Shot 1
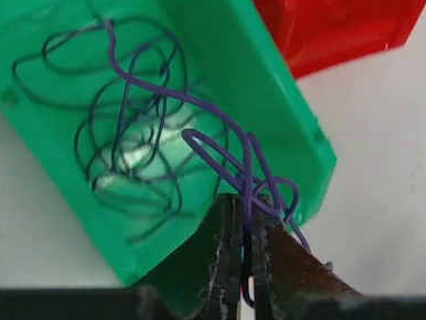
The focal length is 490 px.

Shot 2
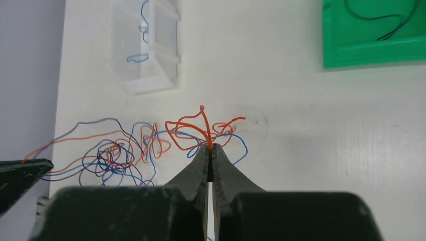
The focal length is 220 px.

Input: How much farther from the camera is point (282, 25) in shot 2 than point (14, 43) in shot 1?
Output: 0.13 m.
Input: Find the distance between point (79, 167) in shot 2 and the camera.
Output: 0.56 m.
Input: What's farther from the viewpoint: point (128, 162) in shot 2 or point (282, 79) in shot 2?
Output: Point (128, 162) in shot 2.
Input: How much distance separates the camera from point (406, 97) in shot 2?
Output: 0.26 m.
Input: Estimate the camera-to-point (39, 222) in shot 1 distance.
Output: 0.26 m.
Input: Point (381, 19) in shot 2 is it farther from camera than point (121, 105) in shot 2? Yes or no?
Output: No.
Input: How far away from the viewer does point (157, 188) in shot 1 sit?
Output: 0.28 m.
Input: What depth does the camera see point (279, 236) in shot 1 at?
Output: 0.11 m.
